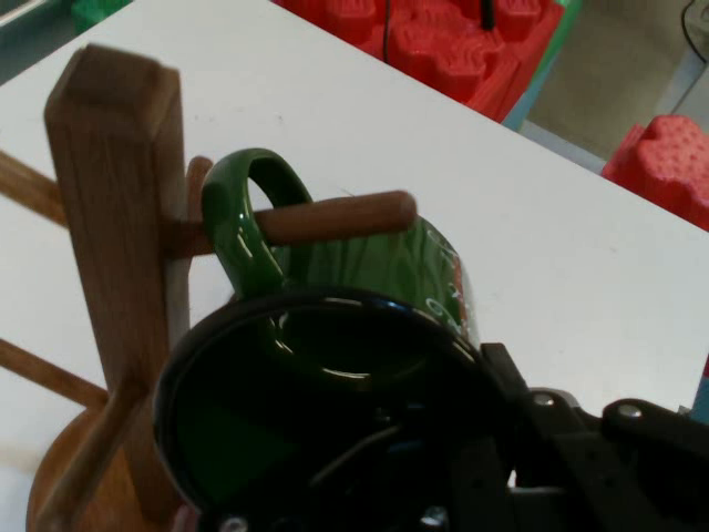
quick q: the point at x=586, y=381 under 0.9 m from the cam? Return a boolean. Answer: true
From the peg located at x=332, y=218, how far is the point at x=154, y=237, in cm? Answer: Roughly 4.3 cm.
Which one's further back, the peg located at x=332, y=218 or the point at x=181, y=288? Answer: The point at x=181, y=288 is deeper.
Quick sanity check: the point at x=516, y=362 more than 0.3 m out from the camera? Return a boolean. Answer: true
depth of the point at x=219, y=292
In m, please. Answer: Estimated at 0.487 m.
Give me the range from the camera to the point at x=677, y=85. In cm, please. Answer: It's roughly 169.4 cm from the lens.
